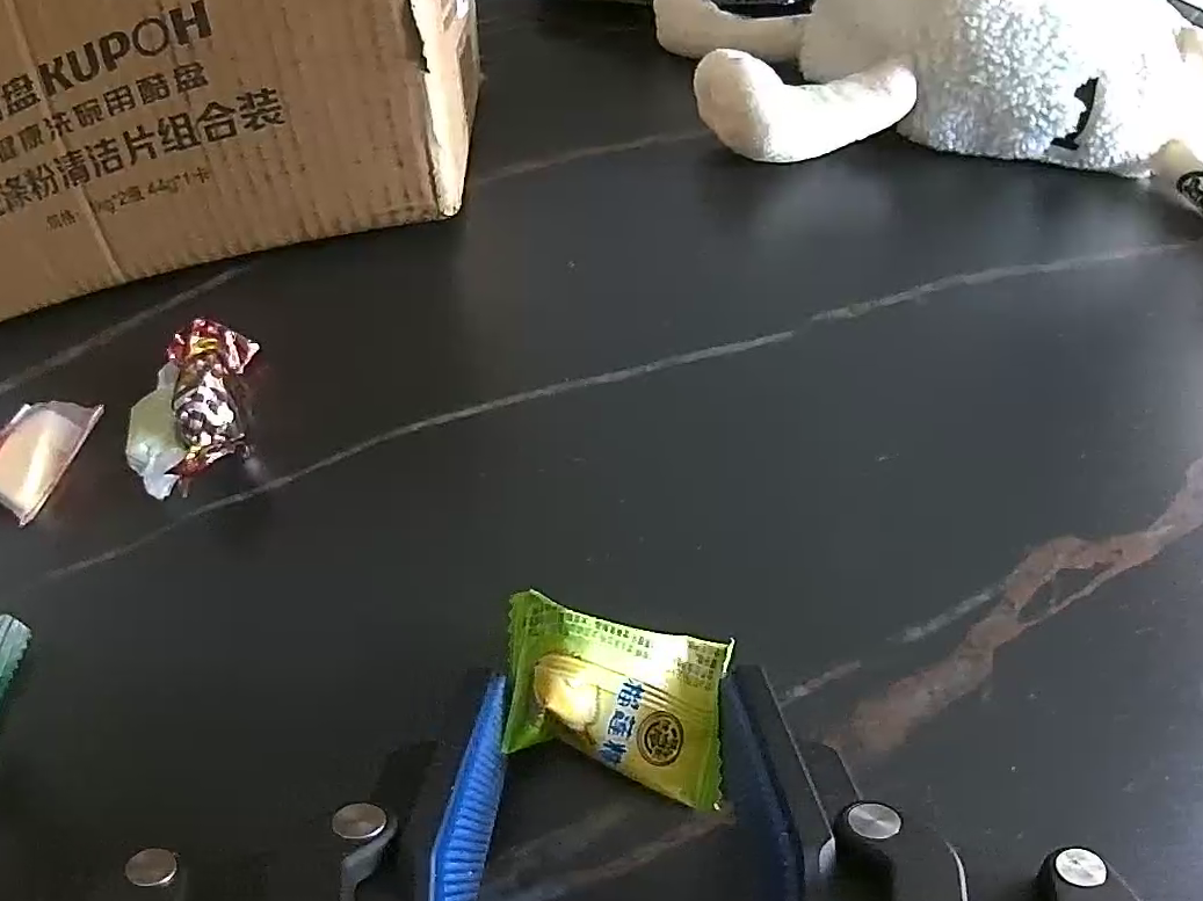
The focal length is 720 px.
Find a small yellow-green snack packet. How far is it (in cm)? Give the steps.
Location: (622, 705)
Endpoints: (600, 762), (635, 627)
Apparent size = √((635 - 600)² + (762 - 627)²) = 139 px
Actual size ≈ 2.4 cm
Depth = focal length × actual size / apparent size = 720 × 2.4 / 139 = 12.4 cm
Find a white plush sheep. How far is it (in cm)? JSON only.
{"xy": [987, 44], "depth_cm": 21.0}
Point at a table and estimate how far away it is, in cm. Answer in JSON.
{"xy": [836, 450], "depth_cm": 16.3}
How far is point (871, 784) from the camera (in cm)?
11.7
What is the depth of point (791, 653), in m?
0.13
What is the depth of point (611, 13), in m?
0.38
